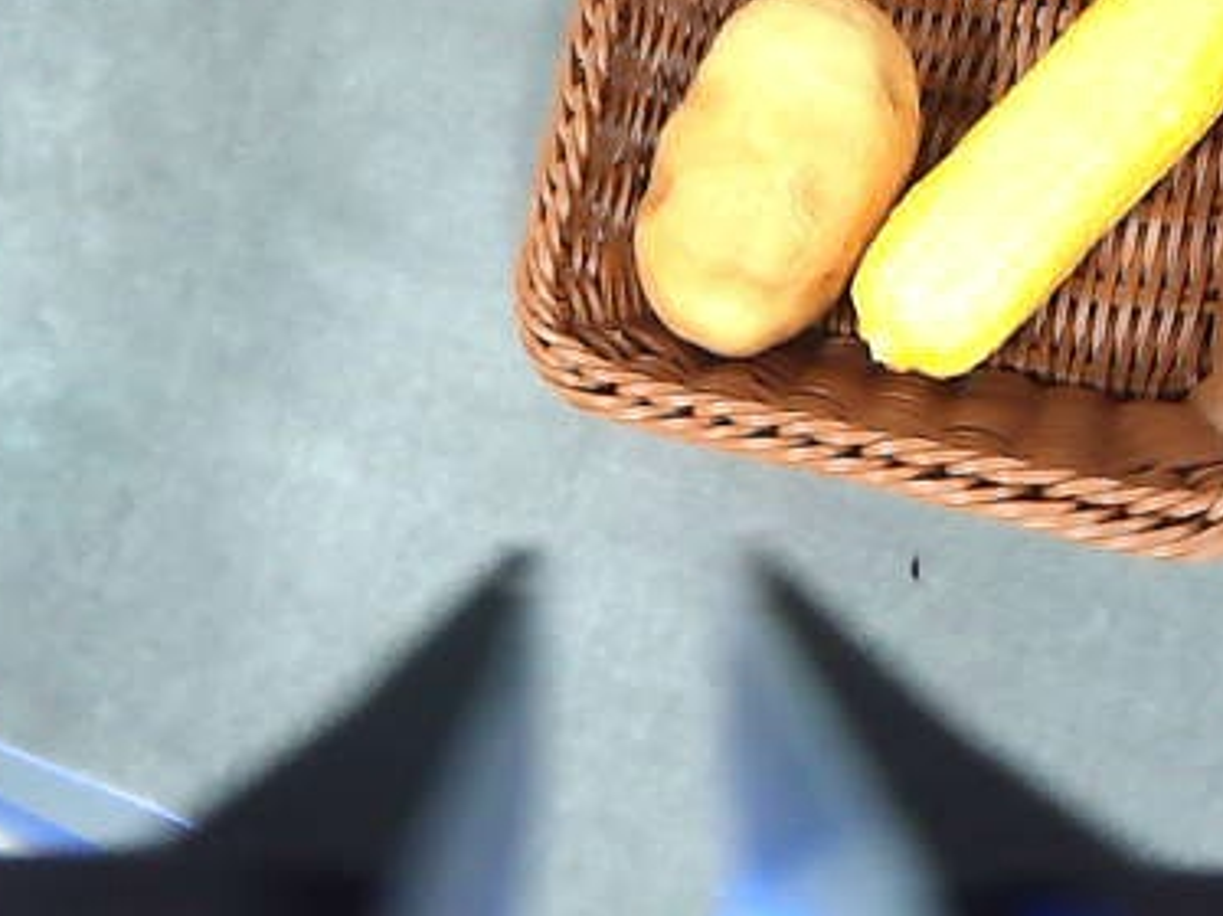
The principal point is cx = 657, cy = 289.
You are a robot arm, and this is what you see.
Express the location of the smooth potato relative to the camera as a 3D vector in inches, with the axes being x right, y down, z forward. 1.3, -1.4, 13.4
